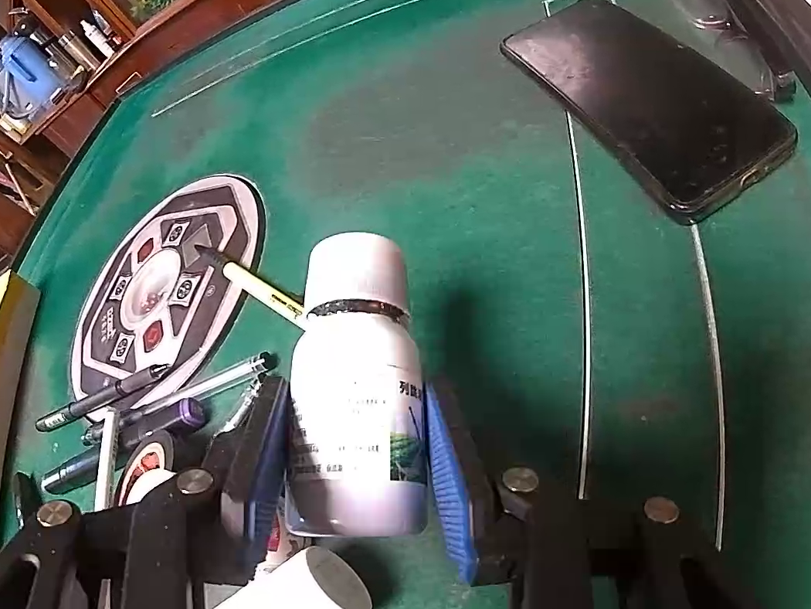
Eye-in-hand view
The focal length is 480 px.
**Question:** If the gripper drifted off the black phone and ended up over the white bottle seen at (x=356, y=395), which way did it drift, left or right?
**Answer:** left

**Question:** If the robot finishes with the white bottle seen at (x=356, y=395) and moves on to the black phone, is its sideways motion in the image to the left or right?
**Answer:** right

**Question:** Would the black phone have a smaller row number than the white bottle seen at (x=356, y=395) in an image array where row 0 is the top?
**Answer:** yes

**Question:** In a top-to-bottom list of what's in the photo, would the black phone be placed after the white bottle seen at (x=356, y=395)?
**Answer:** no

